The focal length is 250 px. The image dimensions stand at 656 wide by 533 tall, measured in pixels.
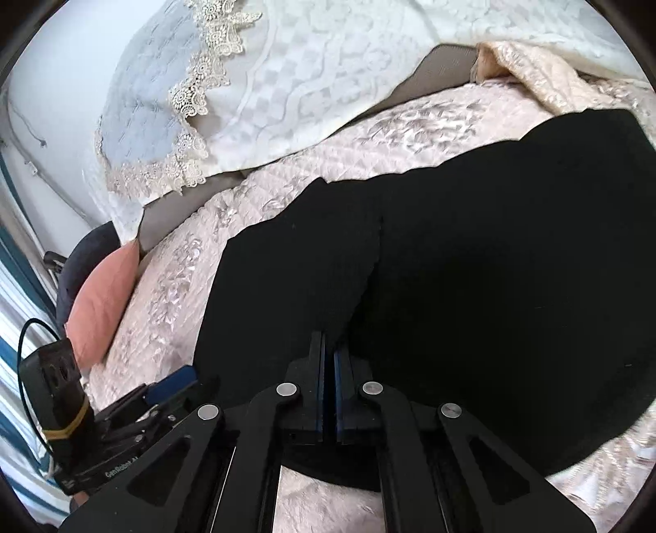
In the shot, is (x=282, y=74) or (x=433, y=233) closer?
(x=433, y=233)

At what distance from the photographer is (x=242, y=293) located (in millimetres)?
211

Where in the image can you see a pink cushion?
(105,299)

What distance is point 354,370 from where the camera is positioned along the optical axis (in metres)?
0.091

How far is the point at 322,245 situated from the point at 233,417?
137mm

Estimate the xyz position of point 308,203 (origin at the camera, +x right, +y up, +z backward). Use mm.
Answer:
(-16, 65, -226)

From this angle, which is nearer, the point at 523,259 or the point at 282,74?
the point at 523,259

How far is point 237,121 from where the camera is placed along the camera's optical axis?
0.379m

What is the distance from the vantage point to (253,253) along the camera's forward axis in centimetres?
23.4

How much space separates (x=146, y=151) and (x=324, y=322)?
638mm

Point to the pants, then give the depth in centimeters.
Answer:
(472, 267), 11.1 centimeters

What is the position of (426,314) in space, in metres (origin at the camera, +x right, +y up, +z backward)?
(0.049, -0.020, -0.116)

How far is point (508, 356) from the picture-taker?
0.272ft

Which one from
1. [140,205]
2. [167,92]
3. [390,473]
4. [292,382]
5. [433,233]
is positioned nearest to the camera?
[390,473]

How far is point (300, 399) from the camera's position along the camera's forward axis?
0.254ft

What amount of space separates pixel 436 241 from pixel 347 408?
10.1cm

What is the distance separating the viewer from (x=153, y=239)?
69.8 cm

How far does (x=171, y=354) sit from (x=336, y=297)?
0.261 m

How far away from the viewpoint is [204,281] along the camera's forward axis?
0.329 meters
